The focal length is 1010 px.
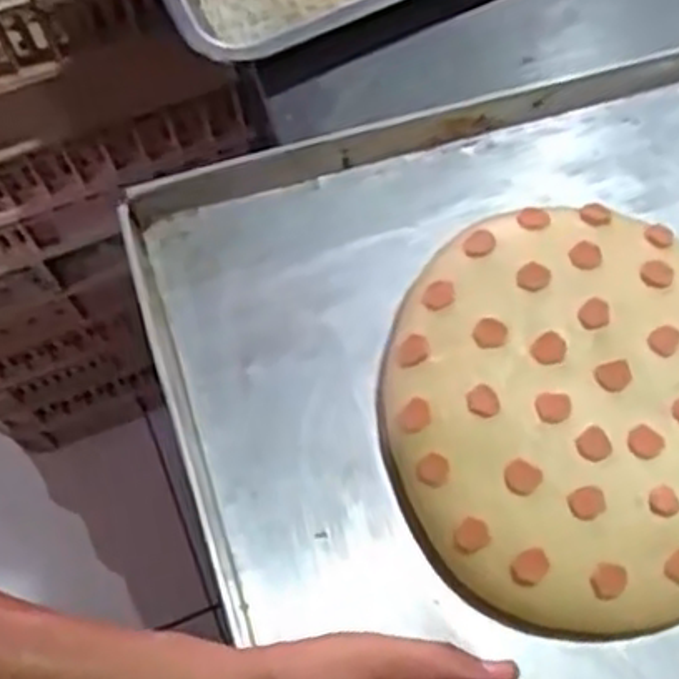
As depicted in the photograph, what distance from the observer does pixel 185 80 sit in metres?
0.893

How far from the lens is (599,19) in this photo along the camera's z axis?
2.226 ft

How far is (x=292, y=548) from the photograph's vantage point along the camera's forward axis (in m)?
0.550

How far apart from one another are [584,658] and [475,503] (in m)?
0.101

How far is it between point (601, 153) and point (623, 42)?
0.093m

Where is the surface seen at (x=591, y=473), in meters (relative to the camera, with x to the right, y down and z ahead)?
(0.132, 0.070, 0.516)

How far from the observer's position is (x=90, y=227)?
104.0cm

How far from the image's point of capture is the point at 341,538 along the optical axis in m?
0.549

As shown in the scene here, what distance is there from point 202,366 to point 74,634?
0.195 metres

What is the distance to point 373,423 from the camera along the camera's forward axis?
55.1 centimetres

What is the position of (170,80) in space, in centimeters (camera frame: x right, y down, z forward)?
(-14.5, -22.5, 88.9)

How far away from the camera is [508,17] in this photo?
67.7cm

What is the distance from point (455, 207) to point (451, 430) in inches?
6.26

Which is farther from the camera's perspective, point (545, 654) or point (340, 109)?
point (340, 109)

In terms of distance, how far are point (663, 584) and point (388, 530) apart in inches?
5.74

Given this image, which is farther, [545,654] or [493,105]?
[493,105]

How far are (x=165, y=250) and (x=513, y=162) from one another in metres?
0.224

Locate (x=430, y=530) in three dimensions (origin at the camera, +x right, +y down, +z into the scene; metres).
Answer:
(0.048, 0.100, 0.527)

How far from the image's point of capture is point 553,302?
55.3 cm

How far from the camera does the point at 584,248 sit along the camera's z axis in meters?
0.567
